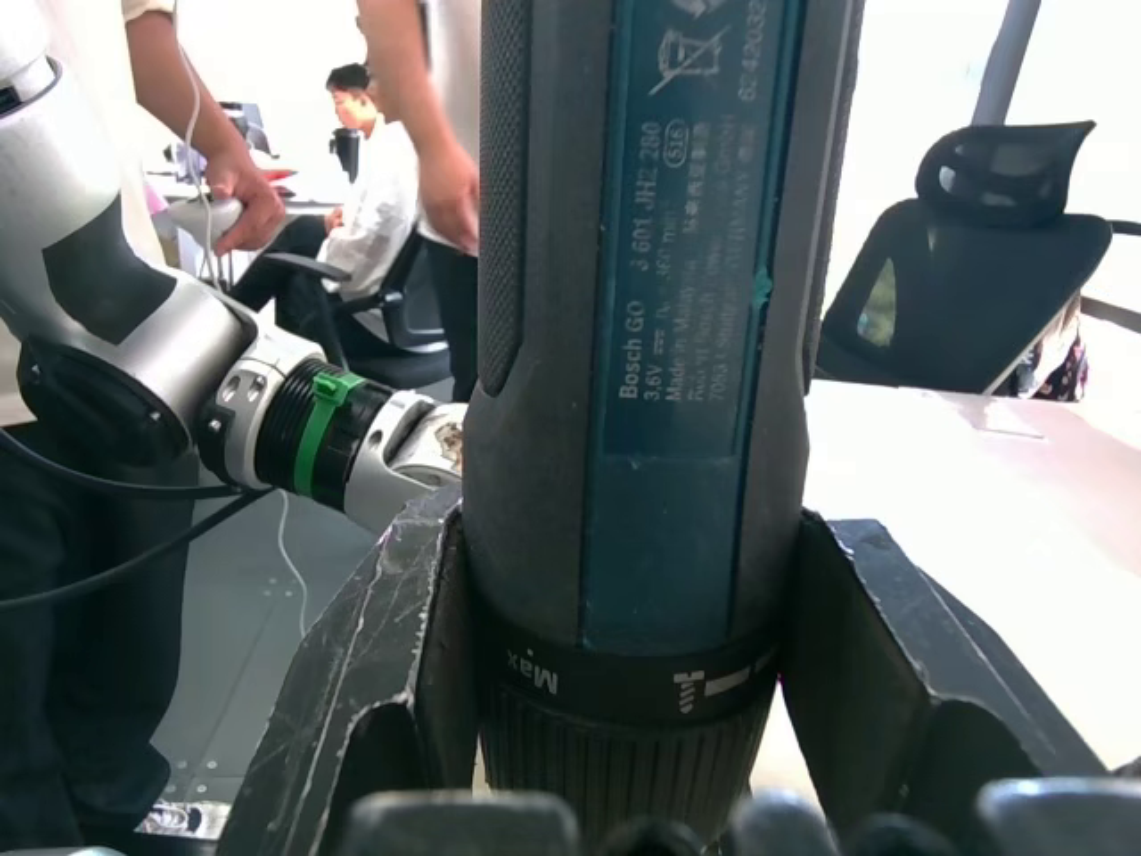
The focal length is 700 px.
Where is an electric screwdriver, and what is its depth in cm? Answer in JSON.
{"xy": [655, 173], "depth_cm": 5.9}
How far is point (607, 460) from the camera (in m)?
0.06
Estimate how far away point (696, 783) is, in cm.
8.0
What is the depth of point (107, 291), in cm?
25.1
